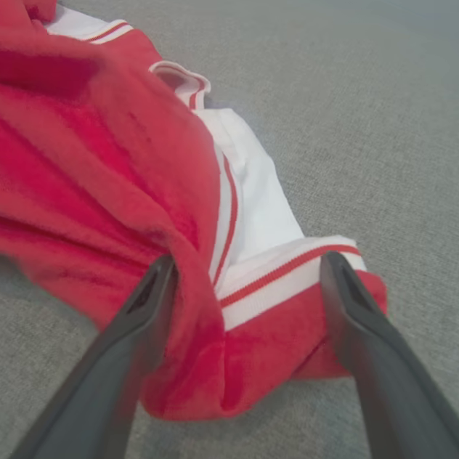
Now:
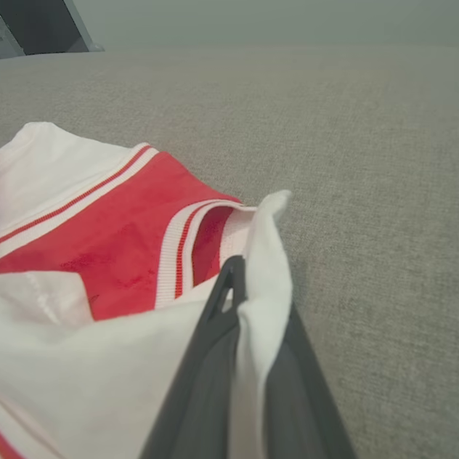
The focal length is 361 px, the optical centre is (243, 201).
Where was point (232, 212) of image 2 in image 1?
[183, 78]
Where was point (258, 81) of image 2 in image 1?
[233, 4]
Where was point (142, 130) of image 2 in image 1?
[123, 15]
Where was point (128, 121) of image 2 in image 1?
[112, 6]
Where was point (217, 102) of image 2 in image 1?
[193, 10]
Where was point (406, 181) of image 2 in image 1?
[320, 92]
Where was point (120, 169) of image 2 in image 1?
[98, 35]
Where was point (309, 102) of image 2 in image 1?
[269, 27]
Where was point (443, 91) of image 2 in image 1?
[374, 45]
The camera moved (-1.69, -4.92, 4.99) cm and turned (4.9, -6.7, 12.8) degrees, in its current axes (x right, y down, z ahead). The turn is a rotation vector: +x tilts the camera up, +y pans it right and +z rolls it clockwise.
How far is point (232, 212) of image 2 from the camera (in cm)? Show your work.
Match in image 1: (183, 78)
Lens distortion: small
Corrected for the turn = (183, 78) rotated by (-4.9, 6.7, -12.8) degrees = (205, 124)
Shift in y = 124 − 212 = -88 px
Pixels from centre = 124 − 201 = -77 px
Depth = (focal length × move down − pixels from centre × move ahead) / shift = (361 × (-4.92) − (-77) × 4.99) / (-88) = (-1776.12 − (-384.23)) / (-88) = -1391.89 / (-88) = 15.8 cm
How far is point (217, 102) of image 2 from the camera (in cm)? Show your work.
Match in image 1: (193, 10)
Lens distortion: small
Corrected for the turn = (193, 10) rotated by (-4.9, 6.7, -12.8) degrees = (201, 60)
Shift in y = 60 − 102 = -42 px
Pixels from centre = 60 − 201 = -141 px
Depth = (focal length × move down − pixels from centre × move ahead) / shift = (361 × (-4.92) − (-141) × 4.99) / (-42) = (-1776.12 − (-703.59)) / (-42) = -1072.53 / (-42) = 25.5 cm
